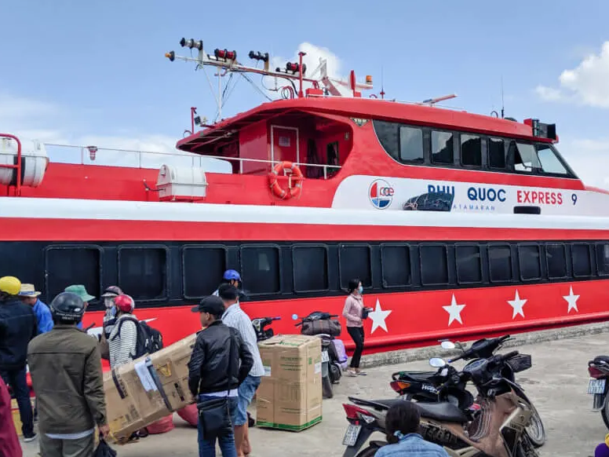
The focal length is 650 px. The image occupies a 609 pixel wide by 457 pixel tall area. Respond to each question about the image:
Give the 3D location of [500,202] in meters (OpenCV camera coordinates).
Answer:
(4.08, -0.55, 13.33)

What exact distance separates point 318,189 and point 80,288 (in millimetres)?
5093

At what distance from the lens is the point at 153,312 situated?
29.2 ft

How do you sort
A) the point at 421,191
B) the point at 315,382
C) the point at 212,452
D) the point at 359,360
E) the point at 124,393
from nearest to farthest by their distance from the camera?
the point at 212,452 → the point at 124,393 → the point at 315,382 → the point at 359,360 → the point at 421,191

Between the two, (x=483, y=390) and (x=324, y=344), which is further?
(x=324, y=344)

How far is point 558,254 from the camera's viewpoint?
541 inches

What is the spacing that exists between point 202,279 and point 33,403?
2.62 m

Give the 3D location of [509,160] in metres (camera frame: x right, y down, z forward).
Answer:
(4.39, -1.45, 13.66)

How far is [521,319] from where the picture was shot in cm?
1299

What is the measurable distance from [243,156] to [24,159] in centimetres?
493

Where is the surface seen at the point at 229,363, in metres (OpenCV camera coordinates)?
(-0.58, 1.04, 5.11)

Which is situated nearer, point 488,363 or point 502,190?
point 488,363

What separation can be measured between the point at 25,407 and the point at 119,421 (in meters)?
1.30

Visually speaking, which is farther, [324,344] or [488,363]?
[324,344]

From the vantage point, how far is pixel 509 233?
506 inches

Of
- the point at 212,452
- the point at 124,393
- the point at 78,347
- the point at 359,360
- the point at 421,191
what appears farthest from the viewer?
the point at 421,191

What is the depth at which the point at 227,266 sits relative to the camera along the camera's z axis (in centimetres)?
952

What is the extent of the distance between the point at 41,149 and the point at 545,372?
783 centimetres

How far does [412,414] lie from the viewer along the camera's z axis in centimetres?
350

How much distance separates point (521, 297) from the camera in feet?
42.7

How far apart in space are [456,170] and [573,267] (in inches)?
149

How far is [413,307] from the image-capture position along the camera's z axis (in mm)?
11413

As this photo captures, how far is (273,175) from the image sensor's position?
10.6m
